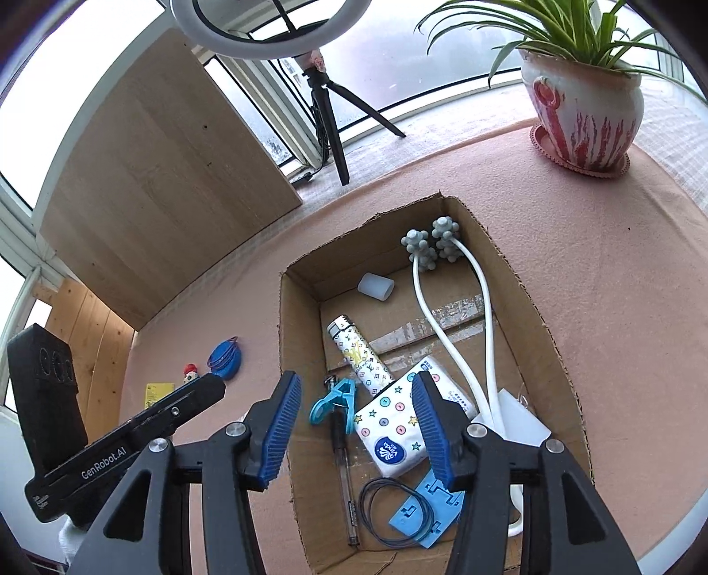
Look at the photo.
- Guess how far the surface at (290, 167) is from the lens. Give it in centimetres.
- 48.6 cm.
- The surface at (483, 177) or the pen seen at (343, 465), farther from camera?
- The surface at (483, 177).
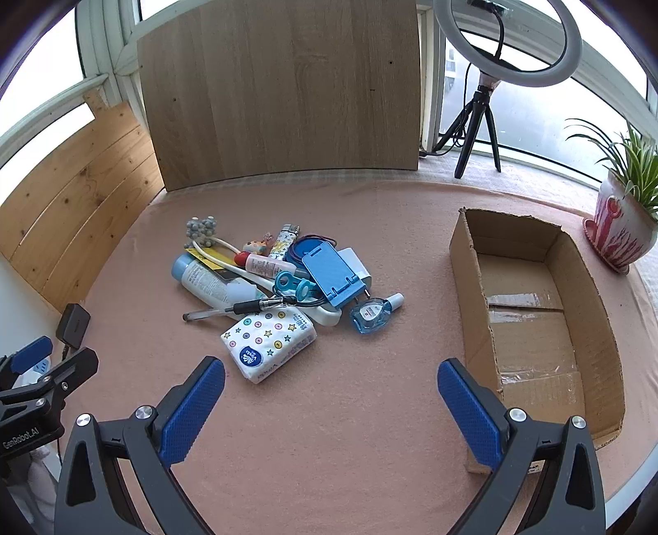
- Guess how far the blue phone stand seen at (330, 273) is from the lens. Give it in centimetres.
- 25.1 cm.
- The surface at (429, 254) or the pen seen at (237, 308), farther from camera?
- The surface at (429, 254).
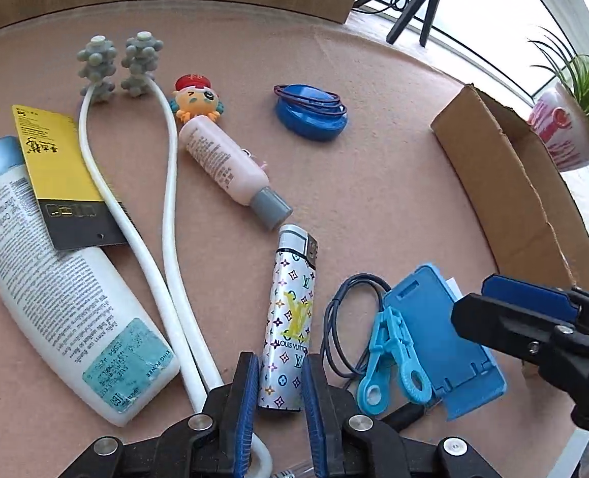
- Guess how far the surface at (397, 289) is from the lens. Give it in centimetres.
- 14.8 cm.
- The pink table seen at (379, 198) or the pink bottle seen at (227, 167), farther from camera?
- The pink table.
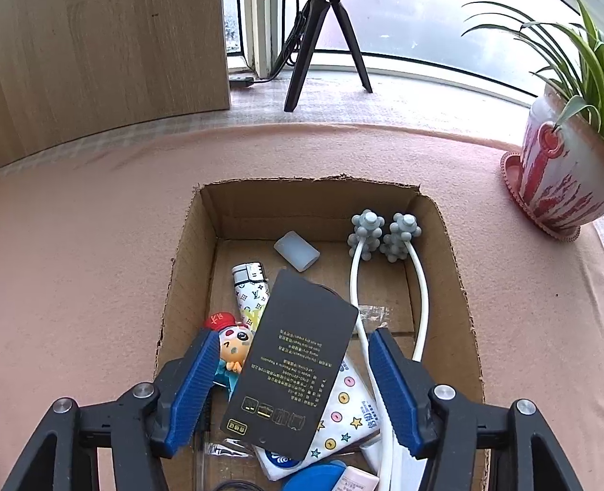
- Guess how far the surface at (281, 110) is from the lens. Give it in centimetres.
- 35.6 cm.
- The tripod seen at (320, 13) or the patterned lighter seen at (251, 291), farther from camera?
- The tripod.
